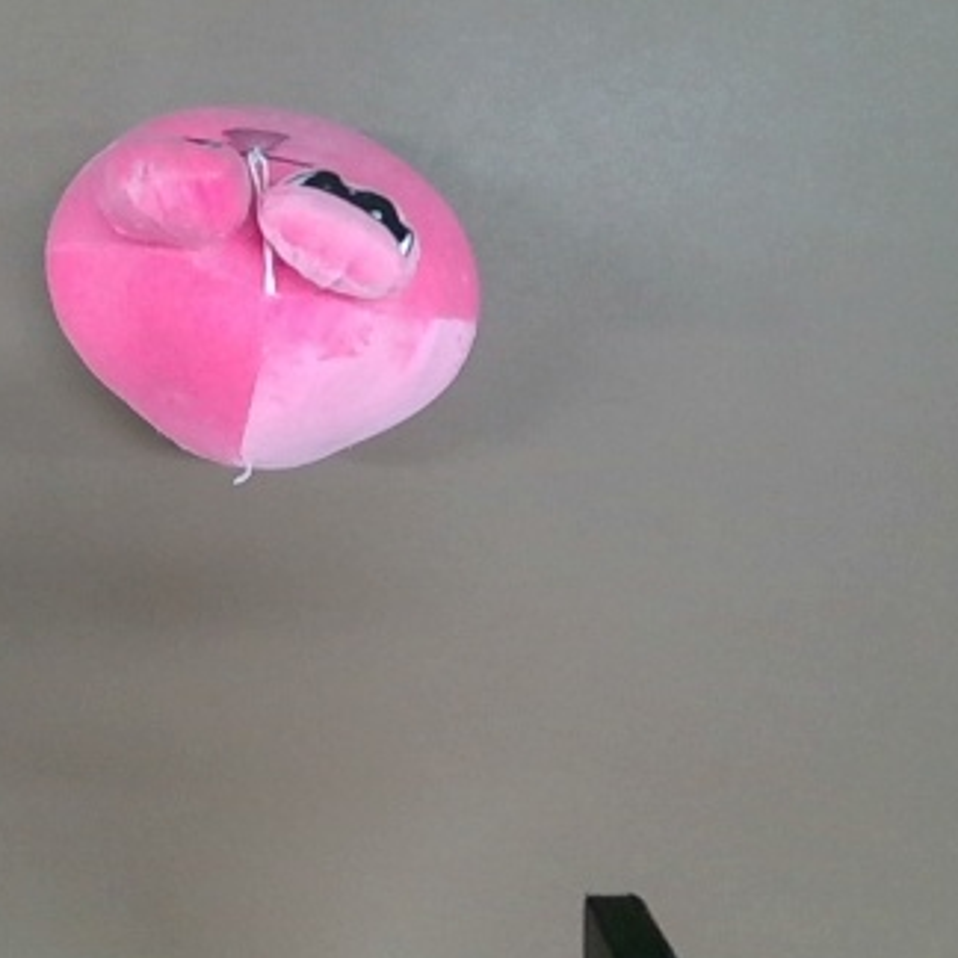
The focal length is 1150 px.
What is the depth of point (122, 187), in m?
0.384
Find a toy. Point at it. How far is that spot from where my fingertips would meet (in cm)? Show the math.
Where the fingertips would meet: at (247, 915), depth ≈ 16.4 cm
Toy: at (261, 279), depth ≈ 41.8 cm
Ahead = object depth - fingertip depth = 41.8 - 16.4 = 25.4 cm
Right of the fingertips ≈ -1.2 cm
Down from the fingertips ≈ -14.0 cm
Straight-line distance = √(ahead² + right² + down²) = √(25.4² + (-1.2)² + (-14.0)²) = 29.0 cm
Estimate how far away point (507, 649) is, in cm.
61.0
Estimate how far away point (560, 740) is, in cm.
62.1
